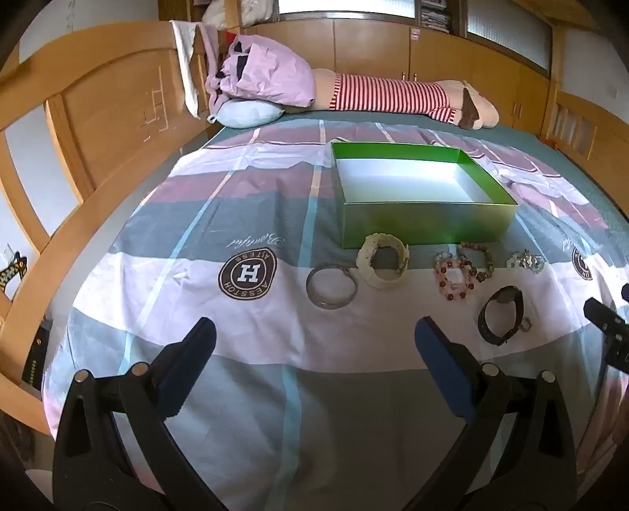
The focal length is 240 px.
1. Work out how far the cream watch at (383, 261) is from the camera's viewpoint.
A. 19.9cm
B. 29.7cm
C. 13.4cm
B.
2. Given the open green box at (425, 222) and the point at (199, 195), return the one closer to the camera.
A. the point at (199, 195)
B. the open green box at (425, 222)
B.
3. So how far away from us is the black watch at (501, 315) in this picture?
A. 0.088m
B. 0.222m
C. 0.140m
B.
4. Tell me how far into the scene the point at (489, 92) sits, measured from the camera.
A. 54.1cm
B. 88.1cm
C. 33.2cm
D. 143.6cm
B.
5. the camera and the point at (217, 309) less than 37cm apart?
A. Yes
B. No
A.
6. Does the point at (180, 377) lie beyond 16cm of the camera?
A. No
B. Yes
A.
